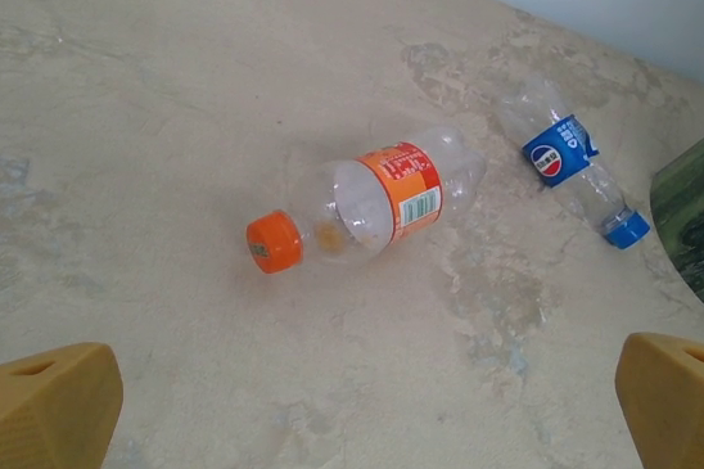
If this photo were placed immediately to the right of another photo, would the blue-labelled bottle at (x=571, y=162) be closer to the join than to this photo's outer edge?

No

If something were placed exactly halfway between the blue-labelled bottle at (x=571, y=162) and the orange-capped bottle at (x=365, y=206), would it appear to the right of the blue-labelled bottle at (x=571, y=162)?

No

